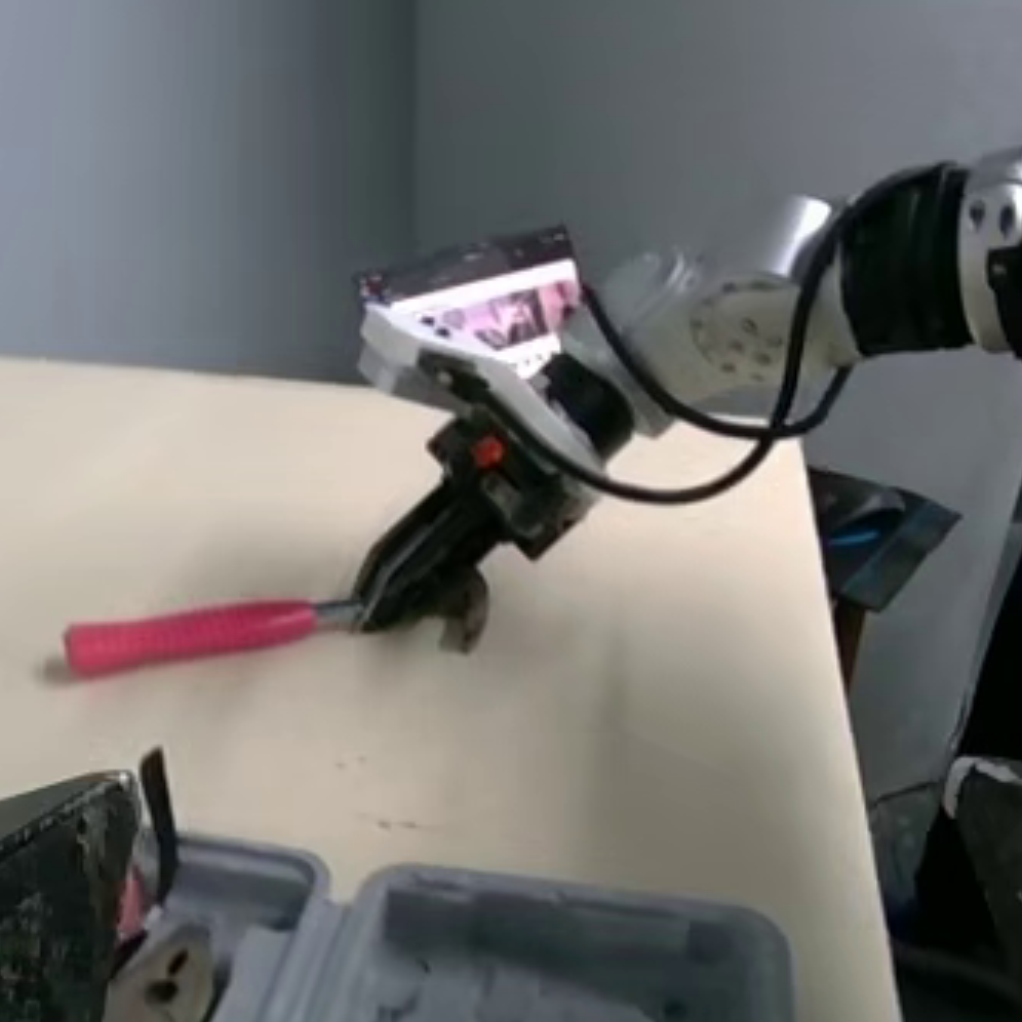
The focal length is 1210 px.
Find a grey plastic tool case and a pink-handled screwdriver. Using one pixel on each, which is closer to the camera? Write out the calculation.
Grey plastic tool case: pixel (512, 974), depth ≈ 32.0 cm
Pink-handled screwdriver: pixel (253, 623), depth ≈ 48.1 cm
Depths: 32.0 < 48.1
Closer to the camera: grey plastic tool case
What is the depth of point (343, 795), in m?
0.40
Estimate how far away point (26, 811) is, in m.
0.09
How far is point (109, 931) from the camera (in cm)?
9.7
